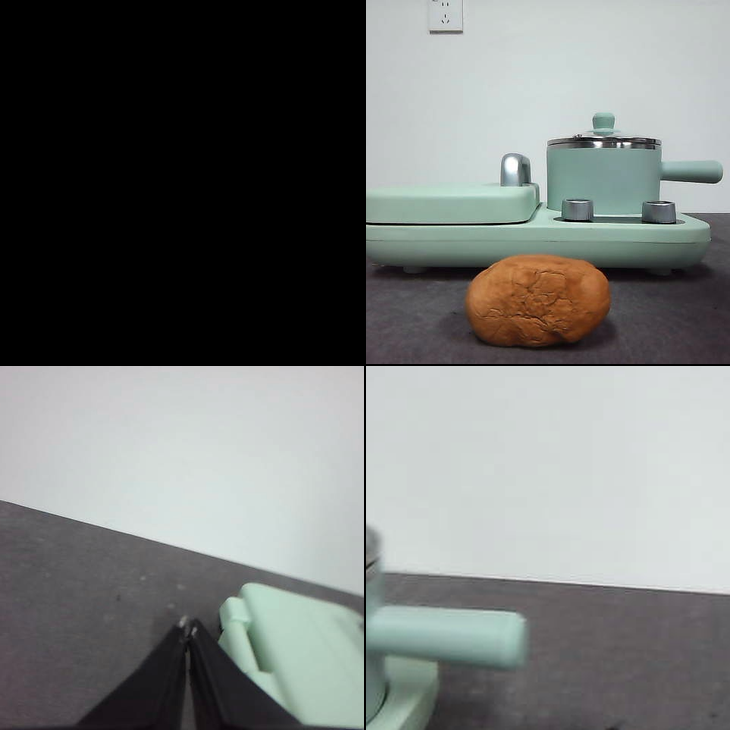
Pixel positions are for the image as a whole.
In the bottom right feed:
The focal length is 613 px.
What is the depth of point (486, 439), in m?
0.699
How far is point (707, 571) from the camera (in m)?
0.735
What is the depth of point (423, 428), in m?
0.699
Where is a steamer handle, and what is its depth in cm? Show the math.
Pixel: (445, 636)
Edge pixels: (443, 660), (448, 609)
Size in pixels = √((448 - 443)² + (660 - 609)²) = 51 px
Actual size ≈ 2.8 cm
Distance = focal length · actual size / size in pixels = 613 · 2.8 / 51 = 33.7 cm
